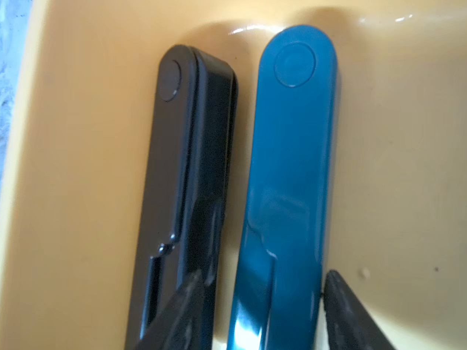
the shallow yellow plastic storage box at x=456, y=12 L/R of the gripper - Right
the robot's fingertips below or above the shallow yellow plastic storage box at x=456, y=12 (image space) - Below
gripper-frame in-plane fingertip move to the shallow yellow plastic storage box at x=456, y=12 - 7.1 centimeters to the right, 8.7 centimeters up
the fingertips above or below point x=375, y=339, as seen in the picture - Above
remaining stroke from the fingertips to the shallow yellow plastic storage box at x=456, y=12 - 4.2 centimeters
